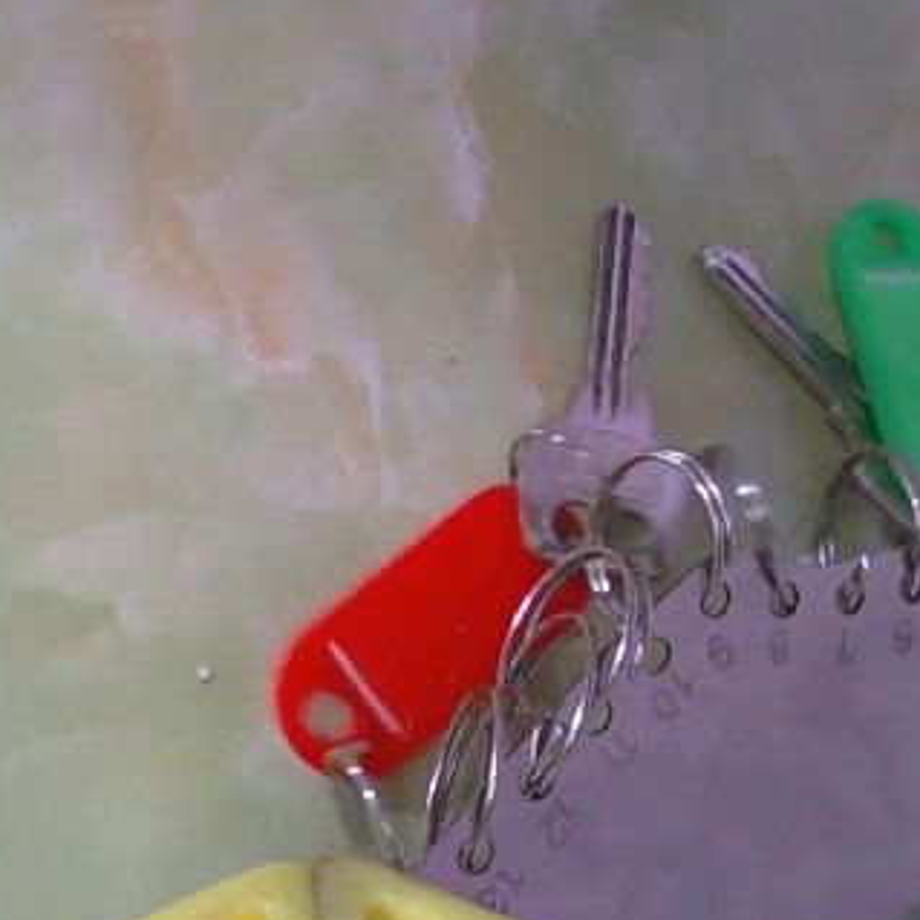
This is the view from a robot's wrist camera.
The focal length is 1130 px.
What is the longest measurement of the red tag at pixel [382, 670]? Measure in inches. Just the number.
1.6
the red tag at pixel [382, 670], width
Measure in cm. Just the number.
1.9
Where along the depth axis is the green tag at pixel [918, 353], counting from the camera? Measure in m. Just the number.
0.155
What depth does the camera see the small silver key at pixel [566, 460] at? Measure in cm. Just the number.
15.2
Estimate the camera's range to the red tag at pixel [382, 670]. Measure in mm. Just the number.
144
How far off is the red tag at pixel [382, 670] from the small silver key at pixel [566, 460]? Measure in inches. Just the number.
1.5
